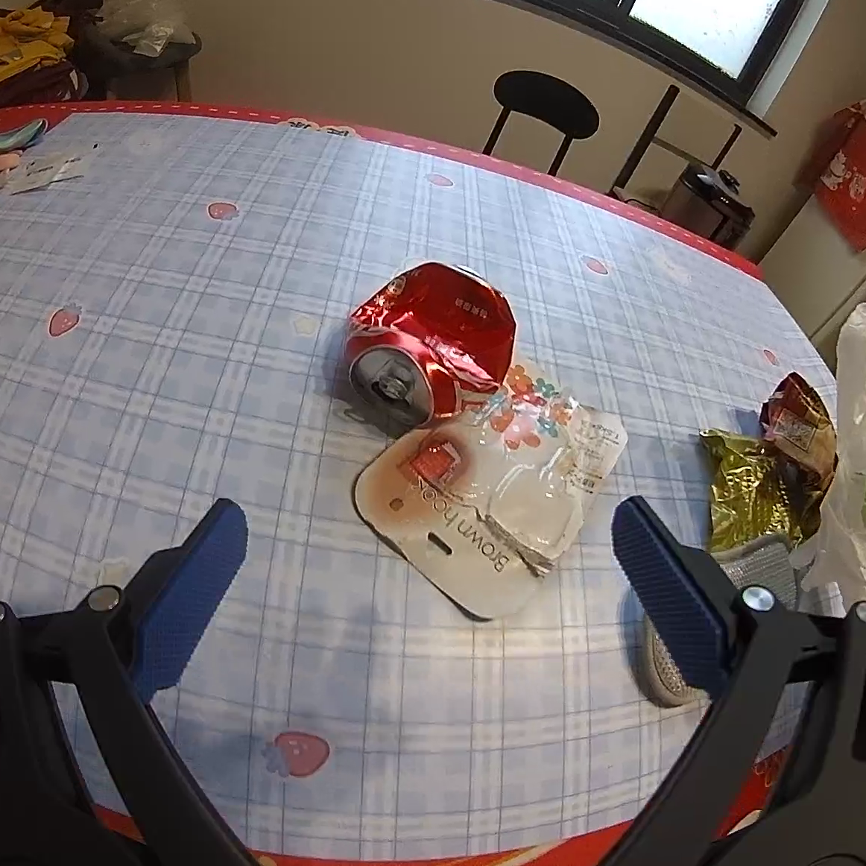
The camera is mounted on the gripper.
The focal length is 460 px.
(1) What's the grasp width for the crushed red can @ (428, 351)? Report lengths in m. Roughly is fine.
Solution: I'd put it at 0.11 metres.
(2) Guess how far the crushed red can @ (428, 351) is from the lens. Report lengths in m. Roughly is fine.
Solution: Maybe 0.23 metres.
